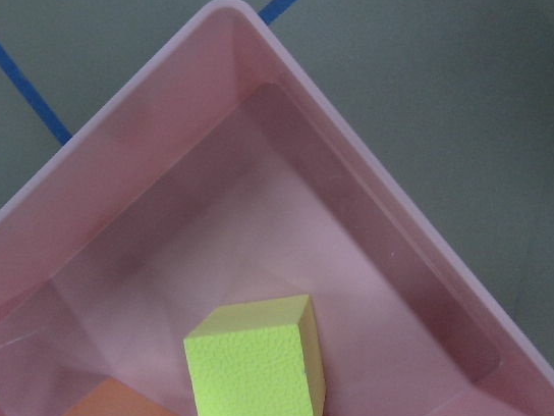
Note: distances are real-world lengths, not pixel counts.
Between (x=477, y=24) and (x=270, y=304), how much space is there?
0.200m

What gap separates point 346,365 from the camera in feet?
0.958

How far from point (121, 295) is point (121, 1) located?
0.631 ft

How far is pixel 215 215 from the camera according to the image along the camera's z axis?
0.985 ft

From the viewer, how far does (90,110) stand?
312 millimetres

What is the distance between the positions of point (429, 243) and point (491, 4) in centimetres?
16.3

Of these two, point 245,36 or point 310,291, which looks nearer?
point 245,36

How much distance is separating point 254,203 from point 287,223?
0.97 inches

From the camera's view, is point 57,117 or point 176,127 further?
point 57,117

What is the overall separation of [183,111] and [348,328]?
162 millimetres

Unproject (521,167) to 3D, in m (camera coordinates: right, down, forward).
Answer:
(0.138, -0.023, 0.269)

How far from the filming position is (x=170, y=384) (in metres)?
0.313

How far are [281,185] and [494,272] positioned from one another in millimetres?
135

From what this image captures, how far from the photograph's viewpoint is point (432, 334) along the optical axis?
283mm

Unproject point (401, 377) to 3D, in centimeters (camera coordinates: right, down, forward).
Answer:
(7.6, 10.4, 28.7)

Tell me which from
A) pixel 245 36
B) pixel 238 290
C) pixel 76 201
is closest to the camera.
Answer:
pixel 245 36

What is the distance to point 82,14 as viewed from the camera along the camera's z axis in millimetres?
308

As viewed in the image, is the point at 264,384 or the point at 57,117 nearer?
the point at 264,384

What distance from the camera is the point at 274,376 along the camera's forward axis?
0.771ft

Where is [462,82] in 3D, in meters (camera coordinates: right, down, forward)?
(0.106, -0.072, 0.271)

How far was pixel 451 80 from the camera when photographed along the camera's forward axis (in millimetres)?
272

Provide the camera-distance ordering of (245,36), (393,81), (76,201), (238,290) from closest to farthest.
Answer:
(245,36), (76,201), (393,81), (238,290)

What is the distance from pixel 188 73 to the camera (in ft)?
0.725
